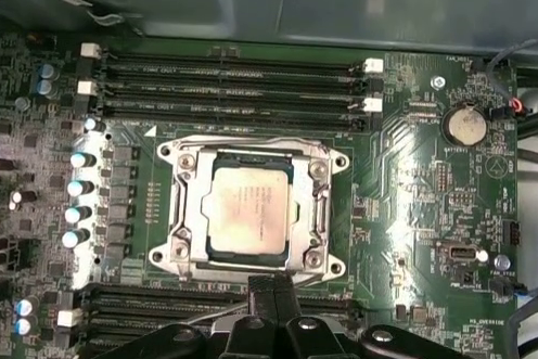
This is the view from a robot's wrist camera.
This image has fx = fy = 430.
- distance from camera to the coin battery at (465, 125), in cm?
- 22.7 cm from the camera.
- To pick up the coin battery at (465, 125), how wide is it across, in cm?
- Around 2.4 cm, I'd say.
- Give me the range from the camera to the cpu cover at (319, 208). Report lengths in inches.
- I'd say 8.8 in.
